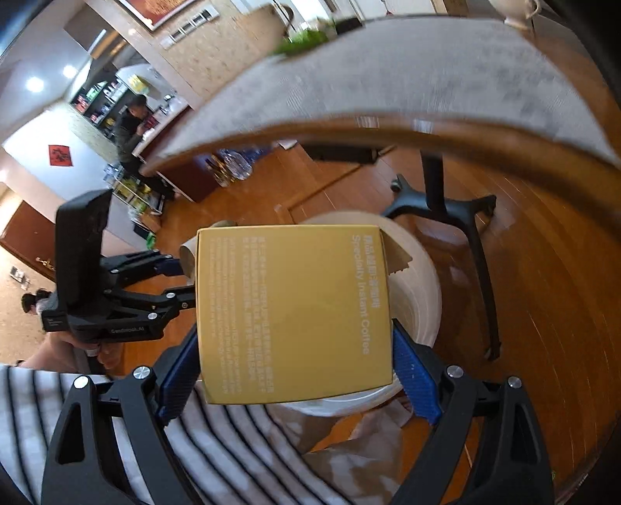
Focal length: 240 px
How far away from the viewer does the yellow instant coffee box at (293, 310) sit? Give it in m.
0.093 m
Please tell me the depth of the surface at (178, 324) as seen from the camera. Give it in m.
1.328 m
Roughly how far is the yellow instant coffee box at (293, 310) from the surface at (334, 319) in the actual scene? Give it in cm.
1.7 cm
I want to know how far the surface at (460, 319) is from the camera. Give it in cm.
61.5 cm
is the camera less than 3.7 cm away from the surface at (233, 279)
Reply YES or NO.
NO
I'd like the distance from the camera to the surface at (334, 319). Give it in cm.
9.5 cm
